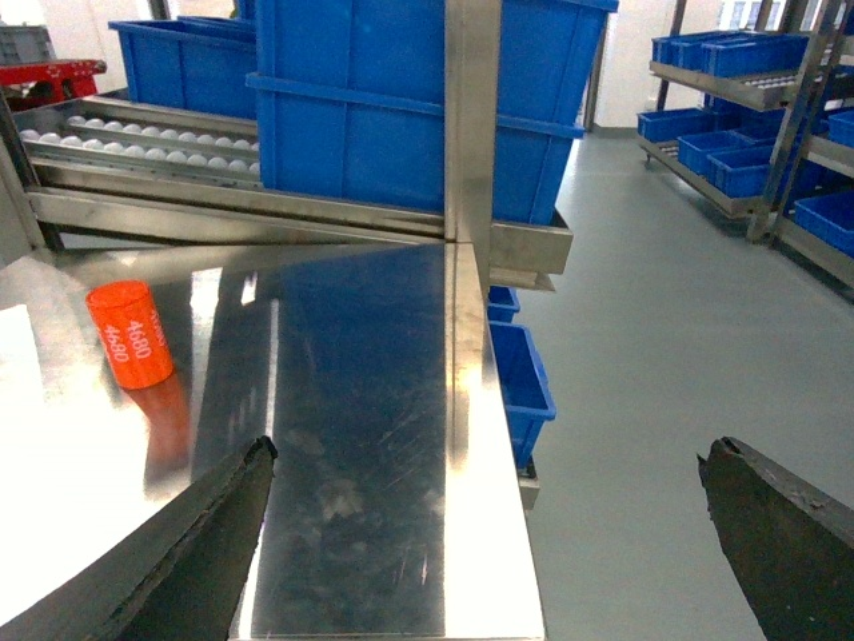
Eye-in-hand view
- the capacitor at <130, 334> maximum length (inches): 3.7
- the capacitor at <130, 334> distance from viewpoint (inches): 17.1
